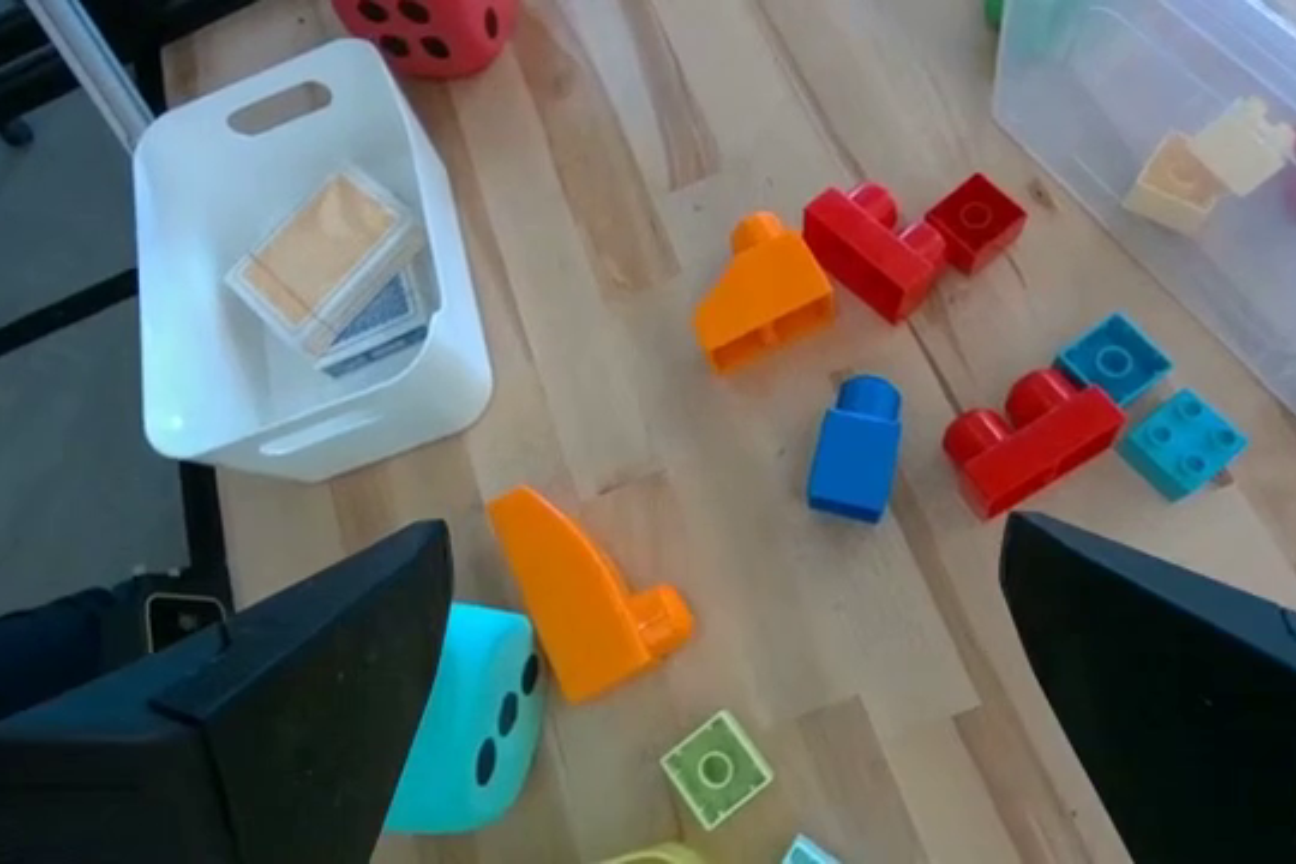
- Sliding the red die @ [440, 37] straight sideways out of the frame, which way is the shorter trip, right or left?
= left
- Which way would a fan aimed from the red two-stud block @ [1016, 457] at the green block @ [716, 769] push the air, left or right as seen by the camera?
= left
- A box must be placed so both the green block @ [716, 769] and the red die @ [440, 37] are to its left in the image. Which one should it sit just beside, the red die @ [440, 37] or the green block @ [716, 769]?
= the green block
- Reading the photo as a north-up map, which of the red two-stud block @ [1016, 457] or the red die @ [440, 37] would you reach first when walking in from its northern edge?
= the red die
